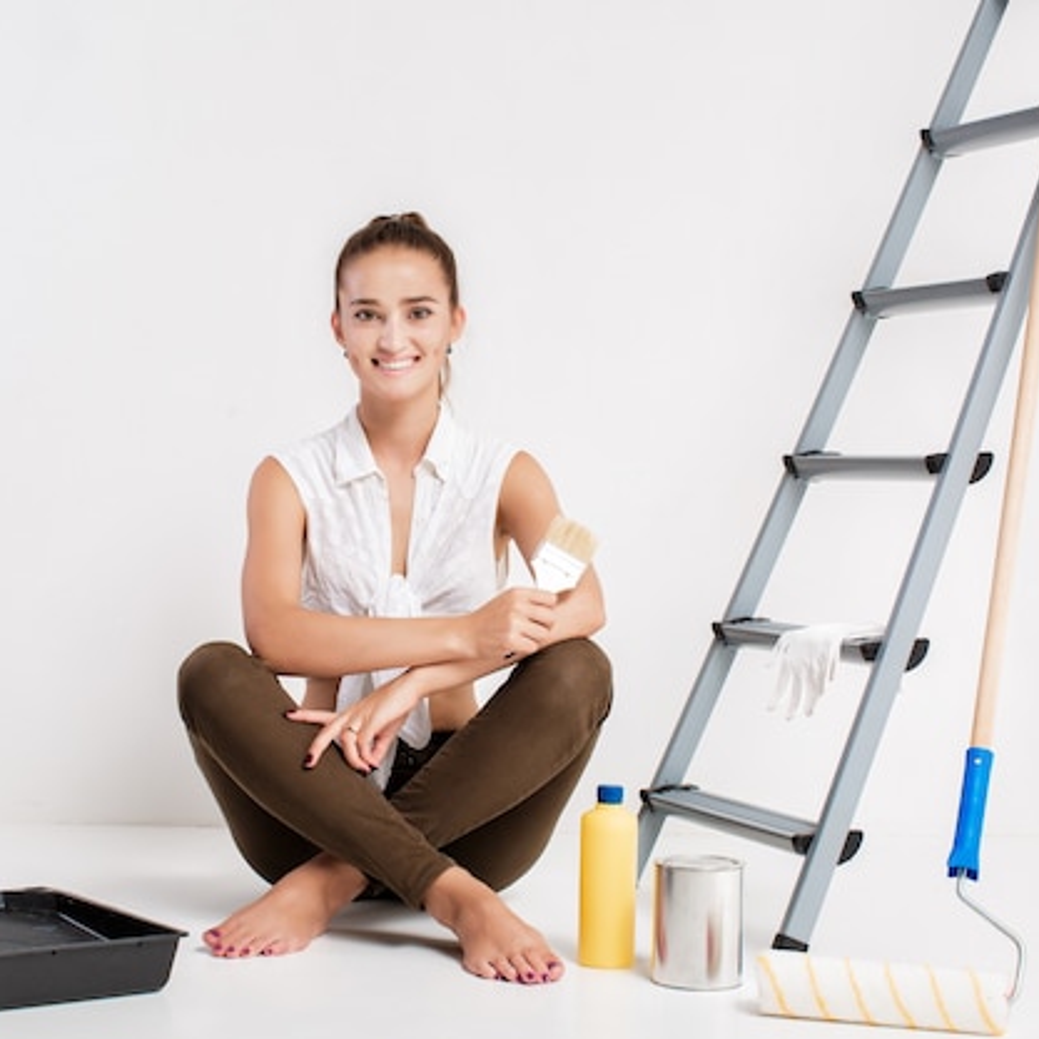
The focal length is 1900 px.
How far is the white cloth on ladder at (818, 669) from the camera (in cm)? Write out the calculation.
Edges: (863, 628), (784, 717)
Real span ≈ 17.1 cm
Apparent span = √((863 − 784)² + (717 − 628)²) = 119 px
Distance from the camera = focal length × real span ÷ apparent span = 1900 × 17.1 ÷ 119 = 273.0 cm
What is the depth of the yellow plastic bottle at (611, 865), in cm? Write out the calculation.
Edges: (607, 784), (607, 970)
Real span ≈ 23.7 cm
Apparent span = 970 − 784 = 186 px
Distance from the camera = focal length × real span ÷ apparent span = 1900 × 23.7 ÷ 186 = 242.1 cm
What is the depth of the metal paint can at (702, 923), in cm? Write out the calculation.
Edges: (696, 855), (696, 991)
Real span ≈ 16.7 cm
Apparent span = 991 − 855 = 136 px
Distance from the camera = focal length × real span ÷ apparent span = 1900 × 16.7 ÷ 136 = 233.3 cm
